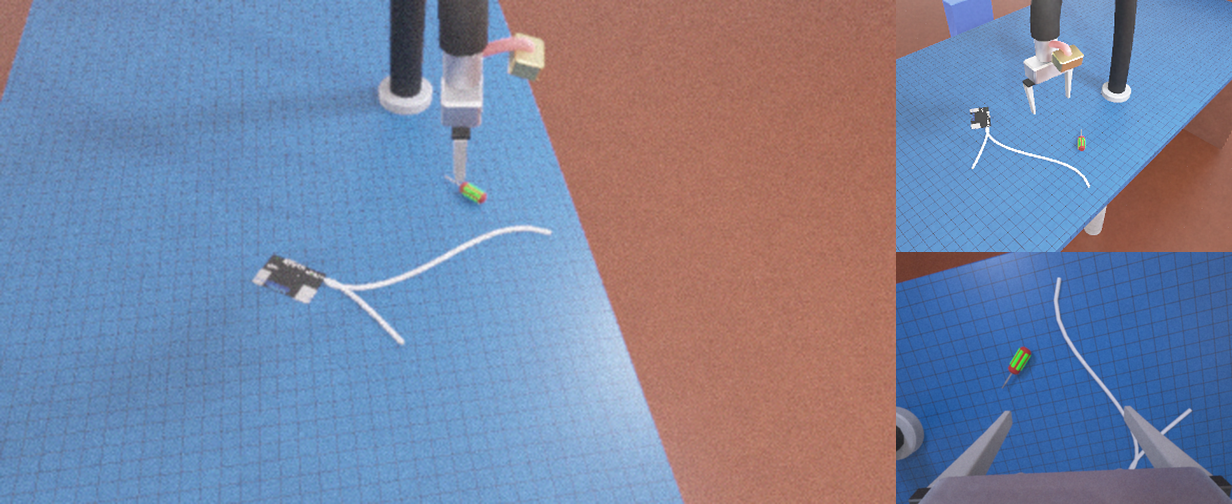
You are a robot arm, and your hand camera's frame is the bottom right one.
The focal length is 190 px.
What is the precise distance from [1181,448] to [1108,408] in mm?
144

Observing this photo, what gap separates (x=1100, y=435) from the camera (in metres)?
0.328

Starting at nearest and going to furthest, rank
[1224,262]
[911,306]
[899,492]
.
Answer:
[1224,262] → [911,306] → [899,492]

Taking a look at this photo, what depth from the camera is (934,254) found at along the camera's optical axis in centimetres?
106.0

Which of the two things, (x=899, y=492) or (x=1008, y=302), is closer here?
(x=1008, y=302)

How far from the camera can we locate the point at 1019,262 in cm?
27.9

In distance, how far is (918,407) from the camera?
33.2cm

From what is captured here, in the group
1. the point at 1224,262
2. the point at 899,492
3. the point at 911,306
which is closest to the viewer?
the point at 1224,262

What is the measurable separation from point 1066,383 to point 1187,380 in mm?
192

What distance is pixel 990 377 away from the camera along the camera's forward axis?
316 mm

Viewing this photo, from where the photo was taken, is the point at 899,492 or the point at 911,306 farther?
the point at 899,492

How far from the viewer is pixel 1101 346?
0.298 meters

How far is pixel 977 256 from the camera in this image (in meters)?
1.052

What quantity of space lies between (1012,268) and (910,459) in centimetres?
37.2

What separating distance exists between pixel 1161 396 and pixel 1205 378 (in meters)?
0.071

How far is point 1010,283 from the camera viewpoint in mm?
286

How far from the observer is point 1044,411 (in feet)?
1.062

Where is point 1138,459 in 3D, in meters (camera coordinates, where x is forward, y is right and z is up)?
(0.329, 0.128, -0.140)

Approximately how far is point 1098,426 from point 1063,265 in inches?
10.05

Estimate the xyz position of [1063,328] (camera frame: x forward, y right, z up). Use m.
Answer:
(0.290, -0.002, 0.074)

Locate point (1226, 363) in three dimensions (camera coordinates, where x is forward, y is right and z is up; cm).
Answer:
(29.5, 25.1, 2.2)

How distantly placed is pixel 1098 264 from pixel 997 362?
0.210m
